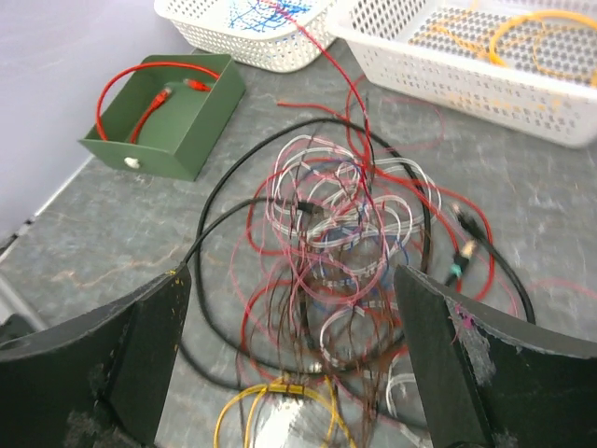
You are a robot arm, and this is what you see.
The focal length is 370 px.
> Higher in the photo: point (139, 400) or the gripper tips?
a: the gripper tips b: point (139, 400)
a
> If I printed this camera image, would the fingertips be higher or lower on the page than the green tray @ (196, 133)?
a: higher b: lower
b
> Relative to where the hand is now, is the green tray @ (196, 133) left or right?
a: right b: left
b
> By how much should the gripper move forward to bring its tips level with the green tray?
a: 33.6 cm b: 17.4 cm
a
